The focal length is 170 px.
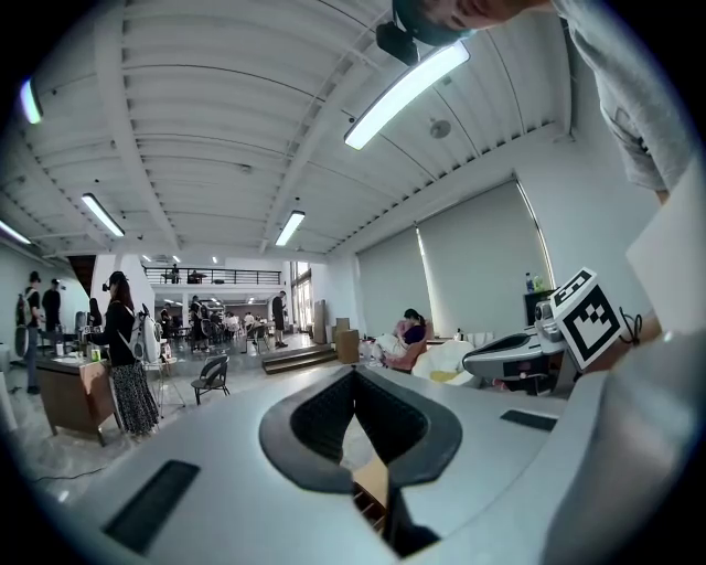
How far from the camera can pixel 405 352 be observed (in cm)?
221.3

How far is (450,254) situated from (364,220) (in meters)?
1.769

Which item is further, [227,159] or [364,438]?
[227,159]

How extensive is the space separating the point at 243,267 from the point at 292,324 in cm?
251.1

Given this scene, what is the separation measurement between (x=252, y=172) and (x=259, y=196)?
1.613ft

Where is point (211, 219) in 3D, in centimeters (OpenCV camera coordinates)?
(-243.5, -114.3, 228.8)

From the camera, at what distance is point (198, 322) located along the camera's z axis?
373.9 centimetres

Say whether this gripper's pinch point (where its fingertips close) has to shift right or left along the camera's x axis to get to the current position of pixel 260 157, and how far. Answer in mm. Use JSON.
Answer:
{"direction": "left", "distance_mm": 1026}

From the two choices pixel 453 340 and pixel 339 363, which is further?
pixel 339 363

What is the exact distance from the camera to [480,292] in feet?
6.584

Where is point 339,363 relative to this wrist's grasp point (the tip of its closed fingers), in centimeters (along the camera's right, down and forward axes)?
(-27.4, 174.1, 343.9)

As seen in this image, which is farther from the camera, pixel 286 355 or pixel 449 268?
pixel 286 355

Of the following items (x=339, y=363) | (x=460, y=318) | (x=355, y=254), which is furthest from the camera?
(x=355, y=254)

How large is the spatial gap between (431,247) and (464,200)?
3.060 feet

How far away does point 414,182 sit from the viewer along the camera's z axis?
88.10 inches

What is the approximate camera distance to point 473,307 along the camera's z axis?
207.8cm

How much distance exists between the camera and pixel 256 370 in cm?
311.2

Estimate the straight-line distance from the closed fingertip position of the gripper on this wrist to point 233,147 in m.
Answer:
2.257

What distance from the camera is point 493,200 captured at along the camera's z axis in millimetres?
1786

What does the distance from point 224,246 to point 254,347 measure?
8.771ft

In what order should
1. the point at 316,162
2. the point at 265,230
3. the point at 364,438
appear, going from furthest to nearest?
the point at 265,230
the point at 316,162
the point at 364,438

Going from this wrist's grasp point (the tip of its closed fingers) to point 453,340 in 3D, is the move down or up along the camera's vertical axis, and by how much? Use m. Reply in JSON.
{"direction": "down", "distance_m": 0.721}

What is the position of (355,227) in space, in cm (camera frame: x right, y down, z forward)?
(10.3, -123.7, 352.2)

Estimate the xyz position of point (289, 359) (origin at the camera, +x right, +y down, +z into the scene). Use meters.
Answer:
(-1.414, 1.727, 3.522)

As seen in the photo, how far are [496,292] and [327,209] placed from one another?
292.7cm

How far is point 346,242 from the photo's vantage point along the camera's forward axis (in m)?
4.010

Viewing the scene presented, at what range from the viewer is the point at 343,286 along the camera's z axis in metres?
4.238
